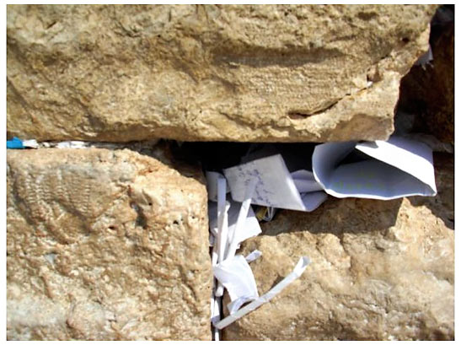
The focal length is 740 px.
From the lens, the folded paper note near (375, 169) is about 51.3 centimeters away.
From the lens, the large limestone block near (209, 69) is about 44.5 centimeters away.
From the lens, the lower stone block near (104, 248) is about 45.9 centimeters away.
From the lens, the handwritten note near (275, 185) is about 49.8 centimeters away.
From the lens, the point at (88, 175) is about 45.0 centimeters away.
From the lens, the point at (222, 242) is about 50.1 centimeters away.
